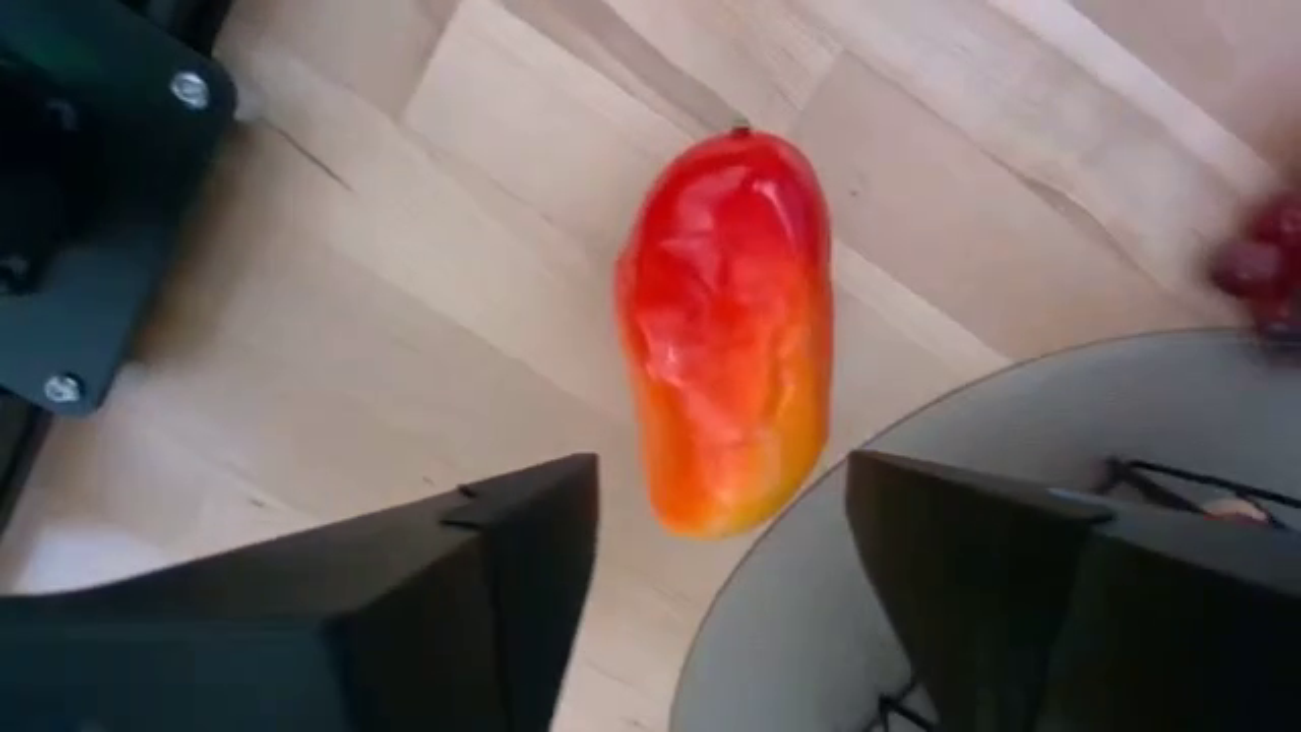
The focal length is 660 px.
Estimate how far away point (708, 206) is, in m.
0.169
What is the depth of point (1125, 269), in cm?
21.5
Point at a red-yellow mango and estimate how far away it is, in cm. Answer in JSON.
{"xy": [728, 324], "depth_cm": 17.2}
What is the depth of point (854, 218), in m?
0.214
